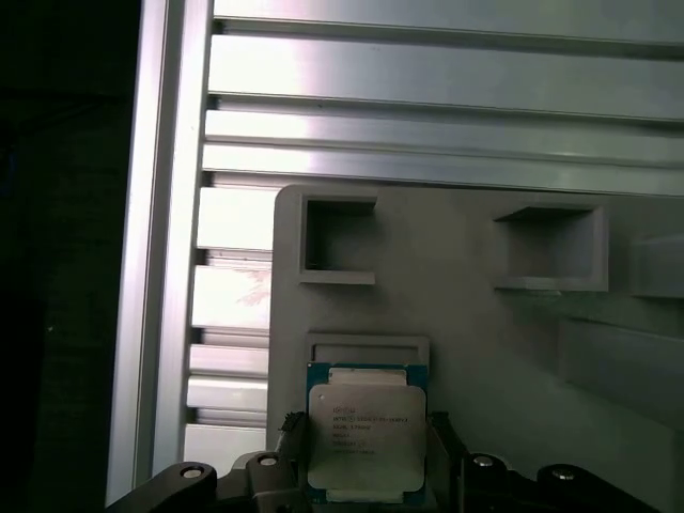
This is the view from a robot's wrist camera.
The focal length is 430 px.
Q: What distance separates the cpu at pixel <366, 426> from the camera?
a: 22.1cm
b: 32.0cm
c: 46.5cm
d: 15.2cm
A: d
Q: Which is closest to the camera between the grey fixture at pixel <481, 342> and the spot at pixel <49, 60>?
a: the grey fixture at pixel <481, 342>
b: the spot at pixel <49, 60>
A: a
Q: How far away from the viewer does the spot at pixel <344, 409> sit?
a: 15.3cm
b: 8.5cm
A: a
